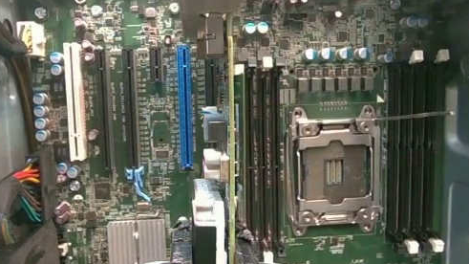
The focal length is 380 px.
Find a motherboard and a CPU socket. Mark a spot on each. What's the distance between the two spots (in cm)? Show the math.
Motherboard: at (338, 191), depth ≈ 29.7 cm
CPU socket: at (331, 158), depth ≈ 29.5 cm
Gap in the image plane ≈ 2.8 cm
Depth gap = 29.7 − 29.5 = 0.2 cm
Distance = √(gap in the image plane² + depth gap²) = √(2.8² + 0.2²) = 2.8 cm
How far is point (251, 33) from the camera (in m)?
0.280
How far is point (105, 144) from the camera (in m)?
0.288
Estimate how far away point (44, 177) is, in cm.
26.9
